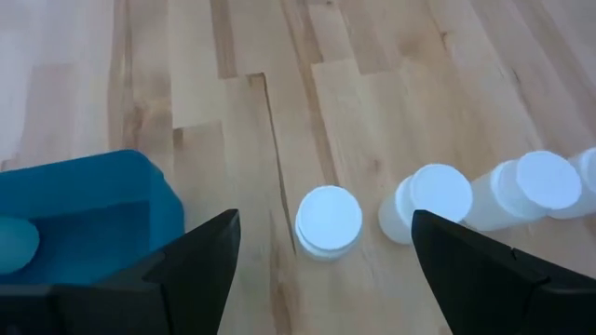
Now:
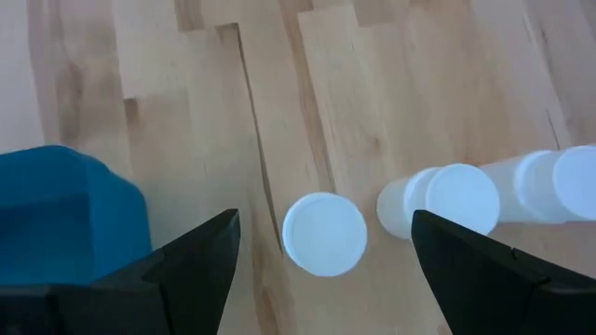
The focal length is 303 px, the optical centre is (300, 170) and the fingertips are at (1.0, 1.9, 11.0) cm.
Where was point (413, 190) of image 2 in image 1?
[402, 192]
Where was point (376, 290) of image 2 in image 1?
[380, 292]
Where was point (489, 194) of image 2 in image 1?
[461, 189]
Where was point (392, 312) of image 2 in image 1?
[395, 313]
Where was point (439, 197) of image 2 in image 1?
[420, 191]
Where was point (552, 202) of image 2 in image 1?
[520, 197]
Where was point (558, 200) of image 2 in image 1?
[526, 197]
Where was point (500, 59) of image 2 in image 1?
[479, 96]
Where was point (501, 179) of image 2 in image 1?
[481, 185]
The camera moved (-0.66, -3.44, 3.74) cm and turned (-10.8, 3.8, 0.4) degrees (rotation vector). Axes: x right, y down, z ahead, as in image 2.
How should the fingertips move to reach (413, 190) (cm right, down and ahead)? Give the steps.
Match in image 1: (402, 192)
Lens distortion: small
With the camera's turn undone = (402, 192) rotated by (10.8, -3.8, -0.4) degrees = (380, 134)
Disparity in y = 134 - 190 = -56 px
Pixels from centre = 134 - 170 = -36 px
Depth = (focal length * move down - pixels from centre * move ahead) / disparity = (303 * (-3.44) - (-36) * 3.74) / (-56) = (-1042.32 - (-134.64)) / (-56) = -907.68 / (-56) = 16.2 cm
Right of the camera = (x - centre x) * depth / focal length = (413 - 300) * 16.2 / 303 = 6.0 cm
Down from the camera = (y - centre y) * depth / focal length = (190 - 170) * 16.2 / 303 = 1.1 cm
From the fingertips = (right, down, depth) - fingertips = (6.0, 1.1, 16.2) - (1.0, 1.9, 11.0) = (5.0, -0.8, 5.2) cm
Is that point where the fingertips would close? no
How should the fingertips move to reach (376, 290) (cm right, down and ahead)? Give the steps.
Match in image 1: (380, 292)
Lens distortion: small
With the camera's turn undone = (380, 292) rotated by (10.8, -3.8, -0.4) degrees = (356, 228)
Disparity in y = 228 - 290 = -62 px
Pixels from centre = 228 - 170 = 58 px
Depth = (focal length * move down - pixels from centre * move ahead) / disparity = (303 * (-3.44) - 58 * 3.74) / (-62) = (-1042.32 - 216.92) / (-62) = -1259.24 / (-62) = 20.3 cm
Right of the camera: about 5.1 cm
Down from the camera: about 8.2 cm
From the fingertips = (right, down, depth) - fingertips = (5.1, 8.2, 20.3) - (1.0, 1.9, 11.0) = (4.1, 6.3, 9.3) cm
Is that point where the fingertips would close? no
